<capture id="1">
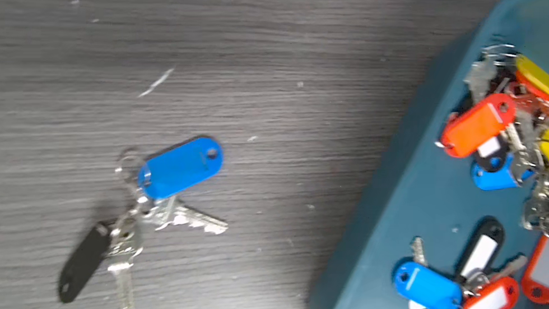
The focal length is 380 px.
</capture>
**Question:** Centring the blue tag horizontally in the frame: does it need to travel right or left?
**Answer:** right

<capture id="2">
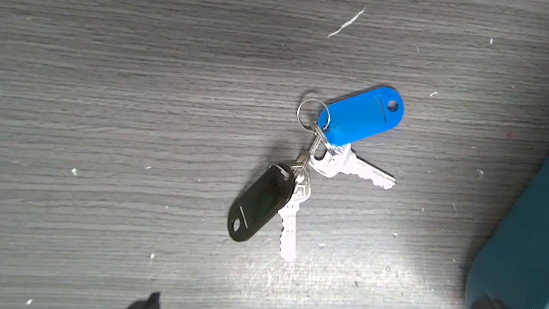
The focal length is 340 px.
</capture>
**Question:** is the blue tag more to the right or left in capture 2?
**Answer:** right

